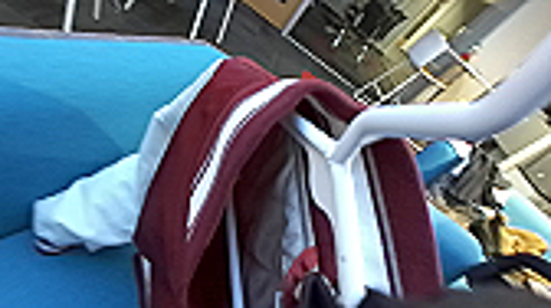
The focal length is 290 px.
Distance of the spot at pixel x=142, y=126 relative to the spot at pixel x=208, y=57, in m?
The distance is about 0.227 metres.

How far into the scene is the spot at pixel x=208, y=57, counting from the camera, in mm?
It's roughly 638 millimetres from the lens.

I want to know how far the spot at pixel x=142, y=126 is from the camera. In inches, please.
It's roughly 20.0 inches from the lens.

